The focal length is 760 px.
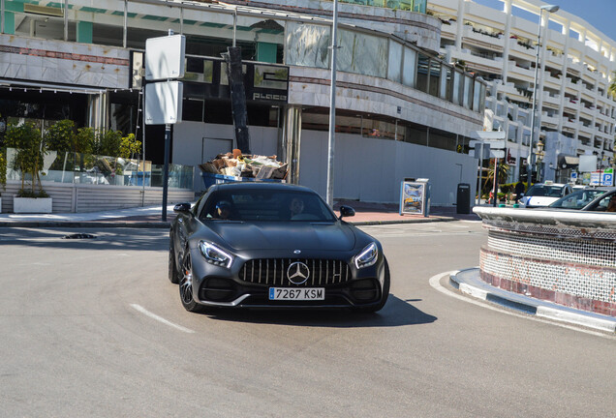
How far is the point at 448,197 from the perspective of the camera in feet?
152

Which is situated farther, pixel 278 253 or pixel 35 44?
pixel 35 44

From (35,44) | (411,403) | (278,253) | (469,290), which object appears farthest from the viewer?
(35,44)

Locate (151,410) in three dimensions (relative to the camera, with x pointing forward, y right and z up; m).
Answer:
(4.52, -0.93, -1.21)

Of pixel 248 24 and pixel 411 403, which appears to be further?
pixel 248 24

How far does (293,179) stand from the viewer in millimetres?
36562

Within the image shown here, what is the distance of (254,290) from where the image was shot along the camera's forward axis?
7156mm

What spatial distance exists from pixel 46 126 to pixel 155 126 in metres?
14.1

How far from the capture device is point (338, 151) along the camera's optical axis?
3900 centimetres

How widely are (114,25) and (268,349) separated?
98.8 ft

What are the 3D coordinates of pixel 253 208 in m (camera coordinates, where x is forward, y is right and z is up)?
(8.64, -0.62, 0.01)

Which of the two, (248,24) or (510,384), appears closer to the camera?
(510,384)

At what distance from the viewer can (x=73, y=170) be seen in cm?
2334

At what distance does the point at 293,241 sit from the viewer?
748cm

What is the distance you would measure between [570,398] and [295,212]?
4229mm

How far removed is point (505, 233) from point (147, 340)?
548cm

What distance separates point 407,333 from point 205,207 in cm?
285

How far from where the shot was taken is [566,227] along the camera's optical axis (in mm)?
8906

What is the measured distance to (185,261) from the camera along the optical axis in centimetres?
783

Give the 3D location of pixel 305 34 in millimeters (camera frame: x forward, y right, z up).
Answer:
(35844, -115, 8277)

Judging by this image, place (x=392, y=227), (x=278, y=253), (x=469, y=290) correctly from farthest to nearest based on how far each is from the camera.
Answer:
(x=392, y=227) > (x=469, y=290) > (x=278, y=253)

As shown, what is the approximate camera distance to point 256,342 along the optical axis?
6539 millimetres

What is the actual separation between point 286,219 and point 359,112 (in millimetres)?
30073
